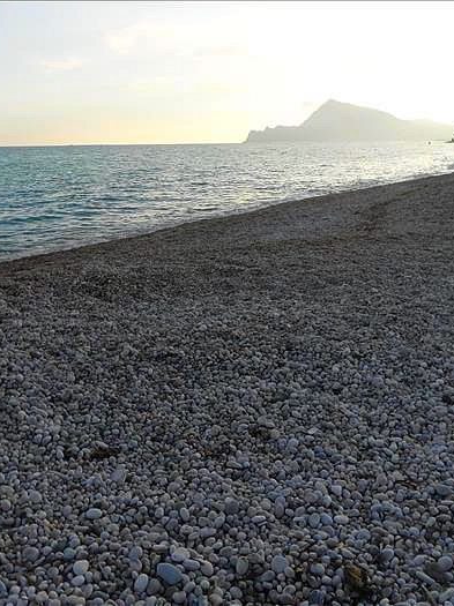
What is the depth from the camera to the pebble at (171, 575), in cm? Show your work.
Edge pixels: (156, 574), (183, 574)
True size across the line of sight ≈ 19.1 cm
Size in pixels = 183 - 156 = 27 px
Focal length ≈ 500 px
Depth = focal length × true size / size in pixels = 500 × 19.1 / 27 = 353.7 cm
